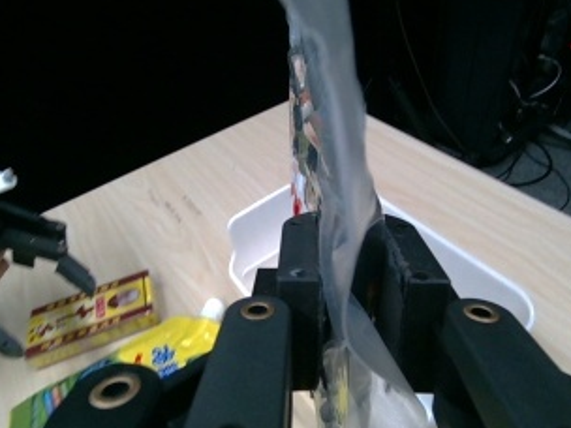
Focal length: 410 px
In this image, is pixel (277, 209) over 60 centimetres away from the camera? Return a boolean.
False

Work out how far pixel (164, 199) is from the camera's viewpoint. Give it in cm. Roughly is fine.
57

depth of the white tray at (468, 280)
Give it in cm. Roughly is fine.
31

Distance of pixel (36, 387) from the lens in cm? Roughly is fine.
39

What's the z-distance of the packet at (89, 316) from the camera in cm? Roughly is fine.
41

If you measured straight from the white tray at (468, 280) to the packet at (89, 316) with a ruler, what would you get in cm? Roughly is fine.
35

